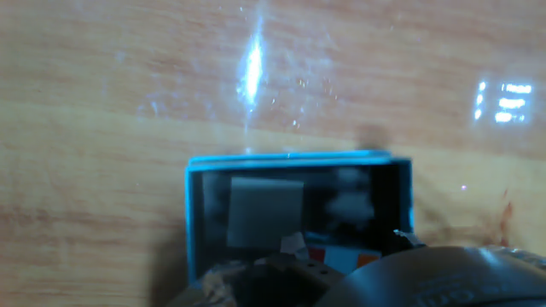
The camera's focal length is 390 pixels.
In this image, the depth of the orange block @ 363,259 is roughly 26.0cm.
